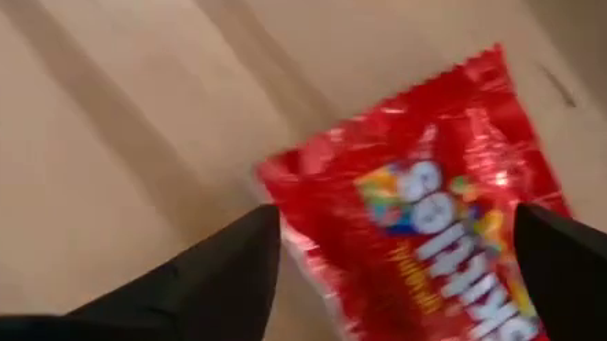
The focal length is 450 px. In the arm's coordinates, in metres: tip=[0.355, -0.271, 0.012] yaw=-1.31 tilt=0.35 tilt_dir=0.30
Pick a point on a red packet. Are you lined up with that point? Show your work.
Red packet: at (397, 191)
Going straight down, the gripper lands at: (402, 217)
Gap right in the image ≈ -0.002 m
Gap up in the image ≈ 0.006 m
Image right, in the arm's axes = (cos(yaw), sin(yaw)) = (cos(-1.31), sin(-1.31)) = (0.258, -0.966)
Image up, in the arm's axes = (-sin(yaw), cos(yaw)) = (0.966, 0.258)
Move = gap right × image right + gap up × image up = -0.002 × (0.258, -0.966) + 0.006 × (0.966, 0.258) = (0.005, 0.003) m
New position = tip + move = (0.355, -0.271) + (0.005, 0.003) = (0.360, -0.268) m
Length of the move = √(0.005² + 0.003²) = 0.006 m
Lined up (within 0.02 m)? 0.006 < 0.02, so yes
